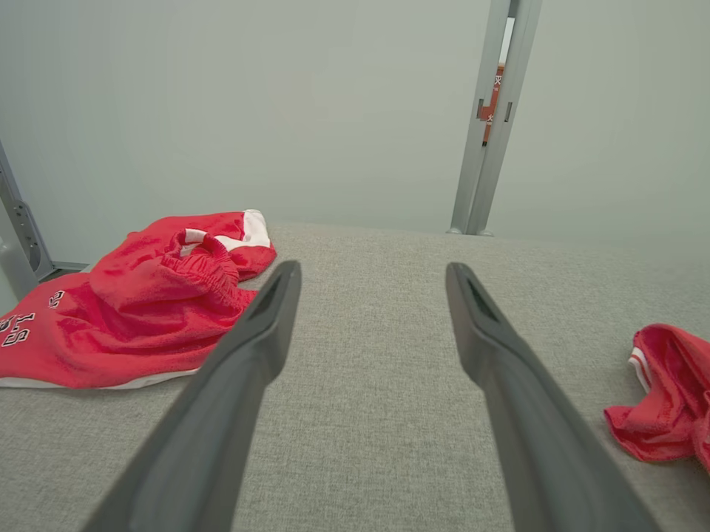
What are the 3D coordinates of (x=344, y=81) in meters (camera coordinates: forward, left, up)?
(0.644, 0.019, 0.338)

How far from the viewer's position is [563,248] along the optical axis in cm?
43.9

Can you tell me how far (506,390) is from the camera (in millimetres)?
70

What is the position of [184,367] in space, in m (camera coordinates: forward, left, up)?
(0.236, 0.110, -0.066)

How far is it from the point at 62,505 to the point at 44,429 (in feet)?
0.183

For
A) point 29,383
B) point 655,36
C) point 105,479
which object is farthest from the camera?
point 655,36

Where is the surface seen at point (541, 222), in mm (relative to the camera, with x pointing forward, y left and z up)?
(754, -400, 93)

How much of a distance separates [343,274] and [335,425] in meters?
0.162

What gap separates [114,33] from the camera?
627mm

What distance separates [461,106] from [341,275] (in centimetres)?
47.4

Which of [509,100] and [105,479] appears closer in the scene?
[105,479]

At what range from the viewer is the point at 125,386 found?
0.762 ft

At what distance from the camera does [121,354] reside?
23.5 cm

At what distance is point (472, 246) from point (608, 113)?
0.463 m

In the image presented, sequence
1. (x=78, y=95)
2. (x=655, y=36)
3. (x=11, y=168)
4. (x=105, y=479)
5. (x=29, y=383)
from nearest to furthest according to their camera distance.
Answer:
(x=105, y=479), (x=29, y=383), (x=655, y=36), (x=78, y=95), (x=11, y=168)

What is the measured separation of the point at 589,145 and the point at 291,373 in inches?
28.07

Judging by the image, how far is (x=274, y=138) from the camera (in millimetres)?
706

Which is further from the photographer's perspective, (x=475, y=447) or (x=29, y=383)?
(x=29, y=383)

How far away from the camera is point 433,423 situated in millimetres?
225

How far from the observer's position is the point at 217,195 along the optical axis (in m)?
0.776

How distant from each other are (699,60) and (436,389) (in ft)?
2.544

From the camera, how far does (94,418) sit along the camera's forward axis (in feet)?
0.731

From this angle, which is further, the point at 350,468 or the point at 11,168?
the point at 11,168
